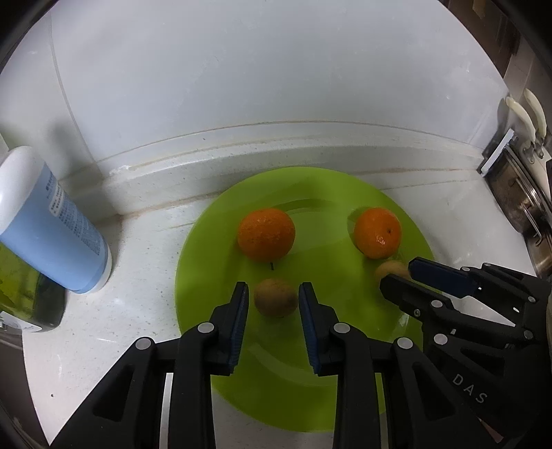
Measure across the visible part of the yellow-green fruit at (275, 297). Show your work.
Physical size ≈ 2.4 cm
Endpoints: (275, 278), (275, 317)
Size in the image = 317 − 278 = 39 px
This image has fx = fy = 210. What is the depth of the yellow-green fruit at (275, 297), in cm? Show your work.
Depth = focal length × physical size ÷ size in the image = 210 × 2.4 ÷ 39 = 12.9 cm
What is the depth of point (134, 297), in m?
0.14
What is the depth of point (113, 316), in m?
0.13
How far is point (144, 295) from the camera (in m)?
0.14
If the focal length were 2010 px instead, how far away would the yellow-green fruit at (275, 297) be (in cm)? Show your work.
Depth = focal length × physical size ÷ size in the image = 2010 × 2.4 ÷ 39 = 123.7 cm
